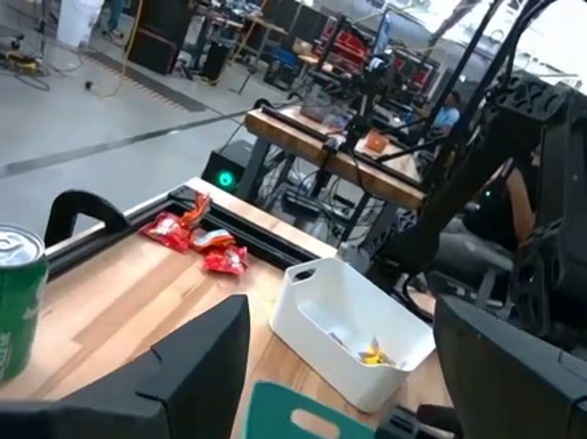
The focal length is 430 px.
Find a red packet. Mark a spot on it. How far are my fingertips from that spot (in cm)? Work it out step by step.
Where the fingertips would meet: at (347, 318), depth ≈ 11.0 cm
Red packet: at (167, 232), depth ≈ 64.6 cm
Ahead = object depth − fingertip depth = 64.6 − 11.0 = 53.6 cm
Right of the fingertips ≈ -22.0 cm
Down from the fingertips ≈ -3.5 cm
Straight-line distance = √(ahead² + right² + down²) = √(53.6² + (-22.0)² + (-3.5)²) = 58.0 cm
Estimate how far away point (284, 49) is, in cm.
517.0
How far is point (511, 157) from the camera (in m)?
0.516
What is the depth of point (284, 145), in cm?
170.1
